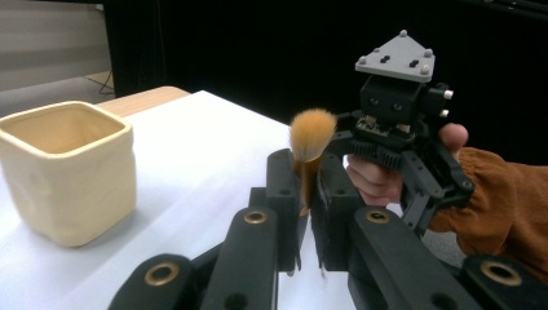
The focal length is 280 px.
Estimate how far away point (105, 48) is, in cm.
153.7
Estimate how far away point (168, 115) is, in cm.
52.3
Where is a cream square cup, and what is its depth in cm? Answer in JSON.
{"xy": [67, 158], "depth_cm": 21.1}
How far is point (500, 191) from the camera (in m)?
0.272
